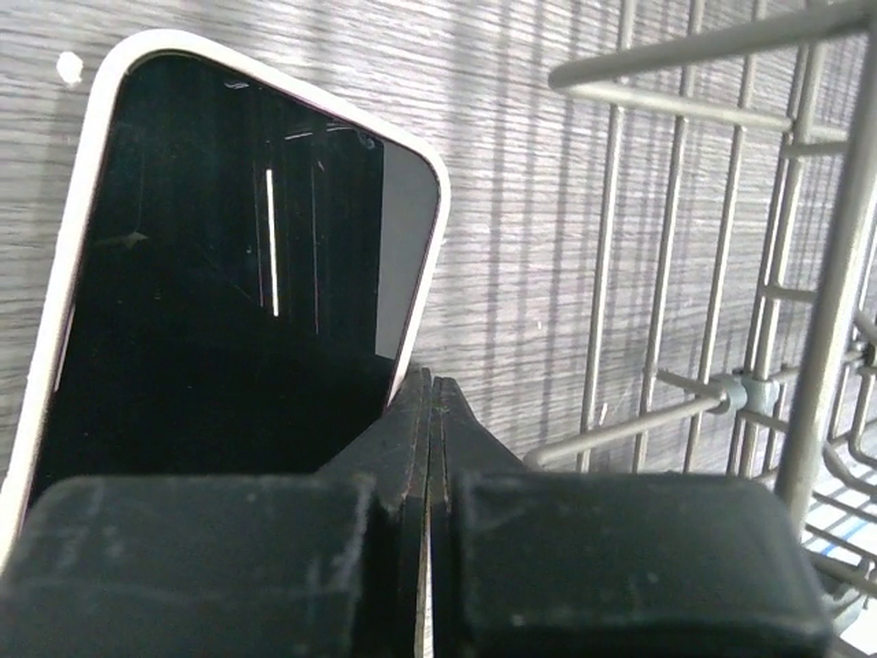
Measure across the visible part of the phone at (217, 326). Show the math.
Real size ≈ 7.9 cm
Opposite edges: (49, 288), (406, 369)
Size in pixels = √((406 − 49)² + (369 − 288)²) = 366 px
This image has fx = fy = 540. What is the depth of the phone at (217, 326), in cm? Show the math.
Distance = focal length × real size ÷ size in pixels = 540 × 7.9 ÷ 366 = 11.7 cm
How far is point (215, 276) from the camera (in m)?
0.11
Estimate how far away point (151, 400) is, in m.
0.11
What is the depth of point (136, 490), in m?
0.03
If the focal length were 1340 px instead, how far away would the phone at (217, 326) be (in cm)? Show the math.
Distance = focal length × real size ÷ size in pixels = 1340 × 7.9 ÷ 366 = 28.9 cm
